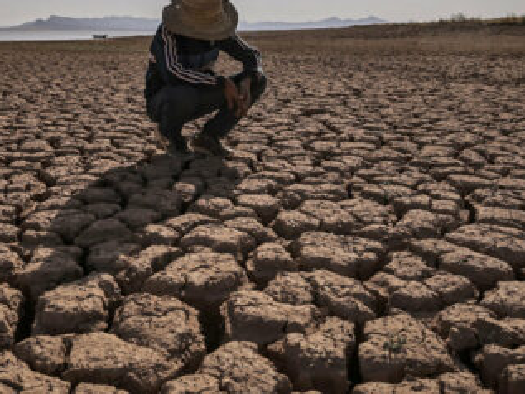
Q1. How much distance separates the camera from the crouching man? I need it in centimeters.
A1. 348 centimeters

